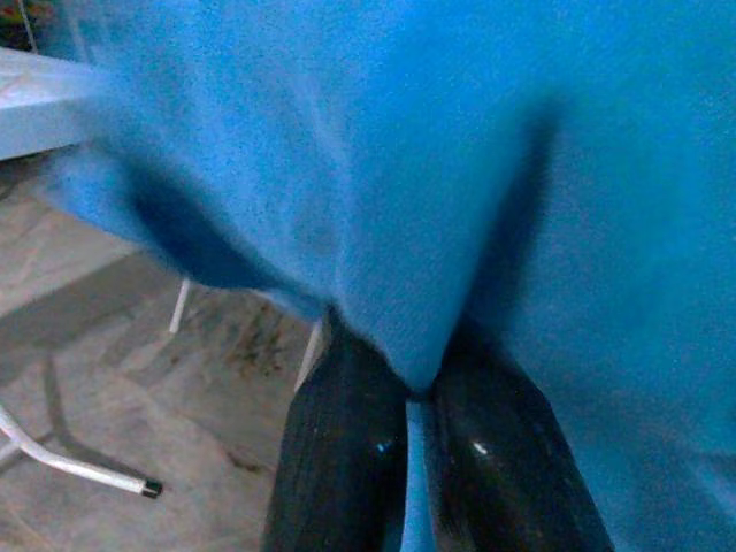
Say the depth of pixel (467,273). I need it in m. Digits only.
0.065
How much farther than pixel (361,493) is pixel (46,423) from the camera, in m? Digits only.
0.884
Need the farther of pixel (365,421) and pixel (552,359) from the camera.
pixel (552,359)
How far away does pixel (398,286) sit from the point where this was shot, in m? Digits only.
0.063
